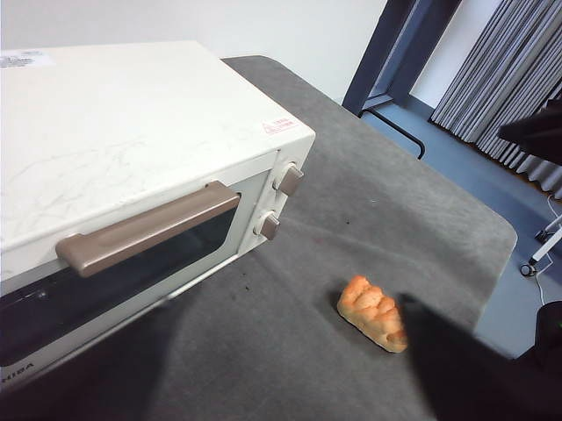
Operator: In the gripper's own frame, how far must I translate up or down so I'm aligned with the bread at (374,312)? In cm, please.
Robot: The up/down move of the end effector in its own frame that lines it up with the bread at (374,312) is 22.3 centimetres down.
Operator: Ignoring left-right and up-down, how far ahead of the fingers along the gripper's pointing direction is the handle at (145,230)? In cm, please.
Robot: That'd be 14.2 centimetres.
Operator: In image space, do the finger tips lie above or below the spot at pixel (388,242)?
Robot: In the picture, the finger tips are below the spot at pixel (388,242).
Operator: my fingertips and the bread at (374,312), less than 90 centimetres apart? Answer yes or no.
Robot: yes
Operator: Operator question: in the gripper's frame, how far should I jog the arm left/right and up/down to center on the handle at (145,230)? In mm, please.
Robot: You'd move 97 millimetres to the left and 35 millimetres down.
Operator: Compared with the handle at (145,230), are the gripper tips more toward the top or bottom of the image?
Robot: The gripper tips are closer to the bottom edge than the handle at (145,230).
